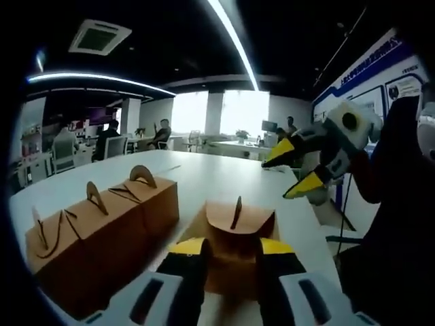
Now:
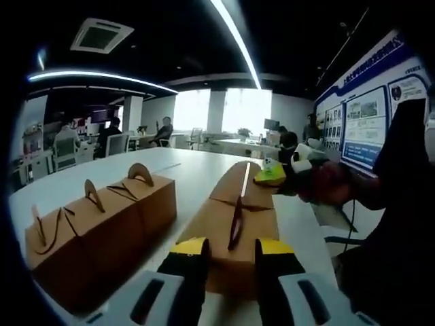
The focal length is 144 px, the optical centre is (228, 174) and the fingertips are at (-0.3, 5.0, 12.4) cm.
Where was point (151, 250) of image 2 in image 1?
[154, 253]
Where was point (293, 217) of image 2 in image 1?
[295, 218]
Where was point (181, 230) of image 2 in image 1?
[182, 232]
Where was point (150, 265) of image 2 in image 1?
[151, 267]
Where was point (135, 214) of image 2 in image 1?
[138, 216]
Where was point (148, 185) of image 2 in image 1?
[151, 186]
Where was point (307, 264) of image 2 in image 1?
[308, 264]
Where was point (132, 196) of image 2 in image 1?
[135, 198]
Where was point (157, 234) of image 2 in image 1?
[159, 236]
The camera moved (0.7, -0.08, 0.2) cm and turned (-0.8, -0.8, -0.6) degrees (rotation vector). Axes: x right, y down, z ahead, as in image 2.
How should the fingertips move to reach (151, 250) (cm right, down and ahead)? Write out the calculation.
Same point in image 1: (154, 253)
Lens distortion: too large to triangulate
Estimated depth ≈ 17.7 cm
Right of the camera ≈ -12.0 cm
Down from the camera ≈ 11.9 cm
From the fingertips = (right, down, depth) - fingertips = (-12.0, 11.9, 17.7) - (-0.3, 5.0, 12.4) = (-11.7, 6.9, 5.3) cm
Between the fingers? no
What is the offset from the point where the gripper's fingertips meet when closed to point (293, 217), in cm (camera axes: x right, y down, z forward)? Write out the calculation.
Same point in image 1: (295, 218)
Lens distortion: too large to triangulate
Estimated depth ≈ 31.4 cm
Right of the camera ≈ 16.0 cm
Down from the camera ≈ 10.5 cm
From the fingertips = (right, down, depth) - fingertips = (16.0, 10.5, 31.4) - (-0.3, 5.0, 12.4) = (16.3, 5.5, 19.0) cm
Between the fingers? no
